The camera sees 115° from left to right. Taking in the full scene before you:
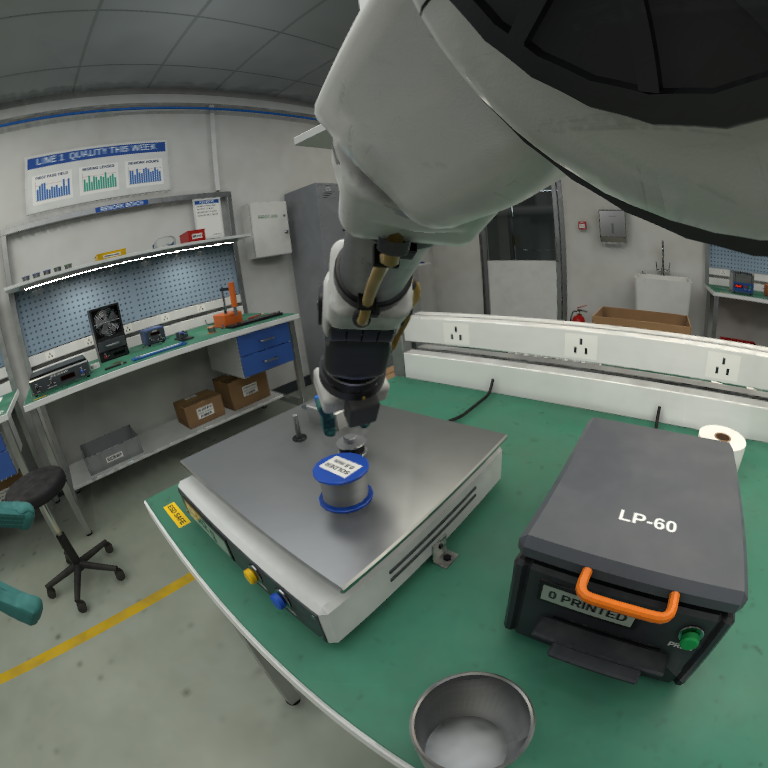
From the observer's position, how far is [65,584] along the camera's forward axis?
1216 mm

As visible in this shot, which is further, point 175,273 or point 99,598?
point 175,273

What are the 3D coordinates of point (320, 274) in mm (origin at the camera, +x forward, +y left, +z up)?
(3049, 526, 907)

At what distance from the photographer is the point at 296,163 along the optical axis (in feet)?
10.019

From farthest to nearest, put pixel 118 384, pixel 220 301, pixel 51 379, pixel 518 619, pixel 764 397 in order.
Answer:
1. pixel 220 301
2. pixel 118 384
3. pixel 51 379
4. pixel 764 397
5. pixel 518 619

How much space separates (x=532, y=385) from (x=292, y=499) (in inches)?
23.20

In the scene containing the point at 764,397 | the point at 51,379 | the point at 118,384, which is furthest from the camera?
the point at 118,384

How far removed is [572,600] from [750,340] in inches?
168.82

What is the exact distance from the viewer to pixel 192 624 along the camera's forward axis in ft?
3.694

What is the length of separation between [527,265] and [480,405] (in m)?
3.769

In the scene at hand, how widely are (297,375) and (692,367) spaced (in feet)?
7.872

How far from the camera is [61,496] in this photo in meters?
1.942

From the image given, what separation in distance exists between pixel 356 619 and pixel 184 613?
4.374 ft

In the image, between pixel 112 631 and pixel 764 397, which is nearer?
pixel 764 397

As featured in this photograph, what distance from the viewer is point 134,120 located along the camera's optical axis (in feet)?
6.199

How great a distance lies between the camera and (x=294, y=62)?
83.83 inches

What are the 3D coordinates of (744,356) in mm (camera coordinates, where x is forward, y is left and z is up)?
(472, -653, 50)

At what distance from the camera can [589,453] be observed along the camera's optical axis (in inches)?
13.58

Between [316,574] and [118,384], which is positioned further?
[118,384]

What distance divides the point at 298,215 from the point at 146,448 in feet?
7.233

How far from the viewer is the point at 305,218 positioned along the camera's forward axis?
294.8 cm

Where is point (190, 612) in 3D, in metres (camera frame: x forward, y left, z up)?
(1.182, 0.761, -0.899)

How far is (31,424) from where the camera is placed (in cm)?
176.5
